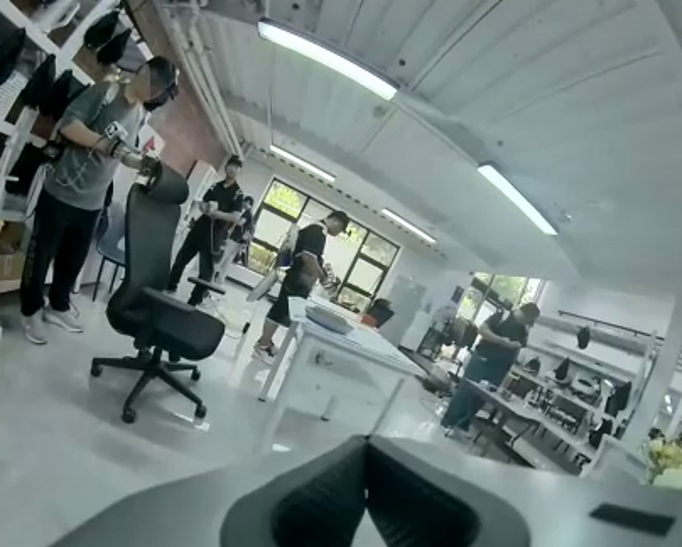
Locate an office chair and estimate the distance from the camera (centimetres). Write "not visible" for anything that's not in the picture.
<159, 321>, 103 centimetres
